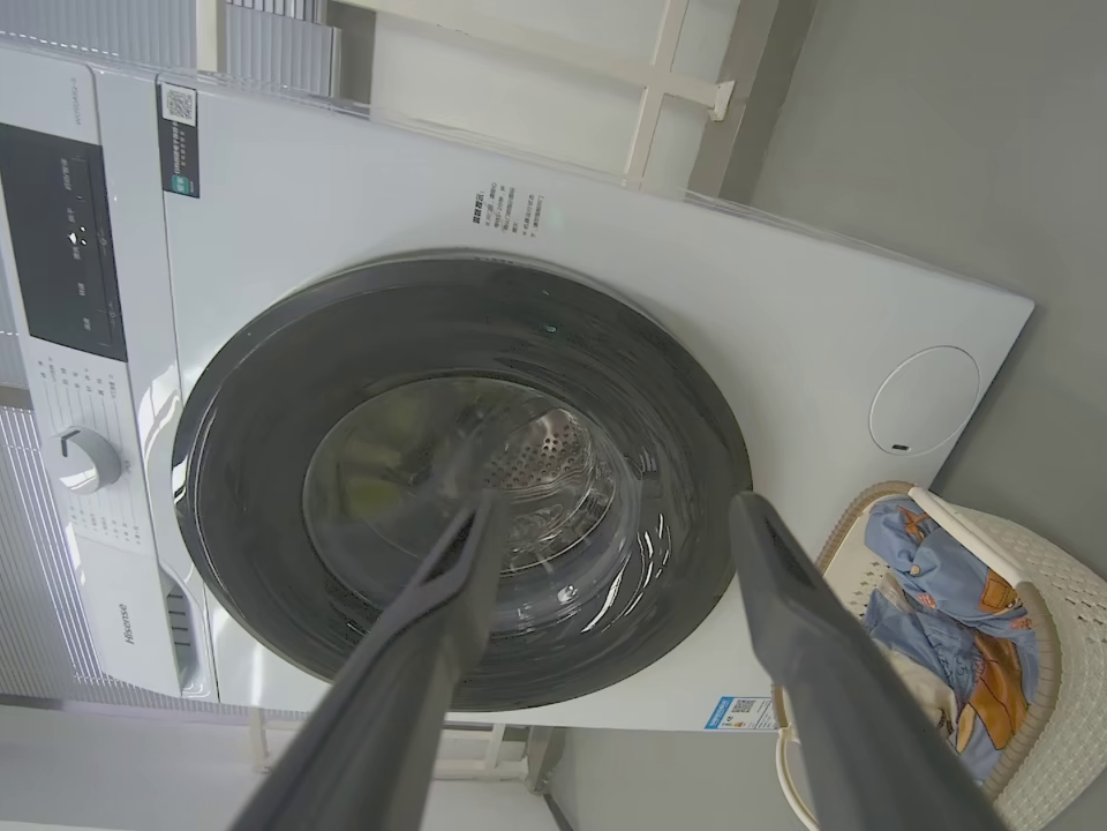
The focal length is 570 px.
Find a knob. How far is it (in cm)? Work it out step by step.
Pixel: (81, 459)
Opposite edges: (56, 435), (106, 485)
Apparent span = sqrt((106 - 56)**2 + (485 - 435)**2) = 71 px
Real span ~ 5.1 cm
Depth = focal length * real span / apparent span = 570 * 5.1 / 71 = 40.9 cm
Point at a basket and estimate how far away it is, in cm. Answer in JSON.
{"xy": [1101, 661], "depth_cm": 32.5}
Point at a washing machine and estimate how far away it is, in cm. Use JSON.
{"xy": [368, 319], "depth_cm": 36.3}
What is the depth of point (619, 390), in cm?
42.1
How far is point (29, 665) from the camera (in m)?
1.696
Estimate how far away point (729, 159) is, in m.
1.080
